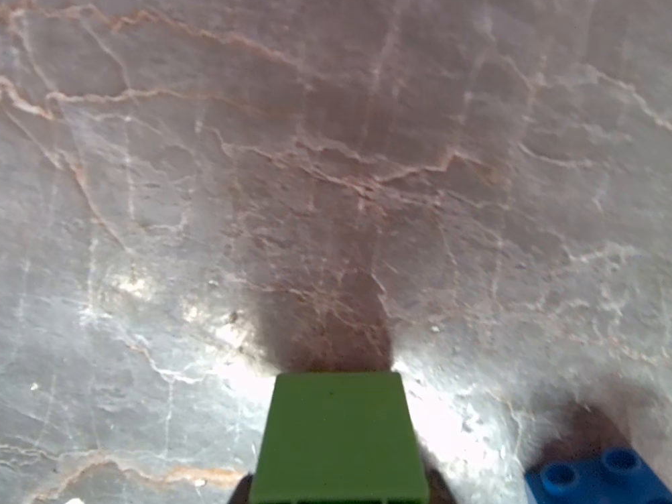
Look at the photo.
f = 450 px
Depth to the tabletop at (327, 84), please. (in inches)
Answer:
It's 4.1 inches away.
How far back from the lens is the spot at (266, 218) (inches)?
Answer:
Maybe 4.4 inches.
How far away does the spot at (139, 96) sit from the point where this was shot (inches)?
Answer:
About 4.1 inches.
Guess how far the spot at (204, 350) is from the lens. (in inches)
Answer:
Roughly 4.8 inches.
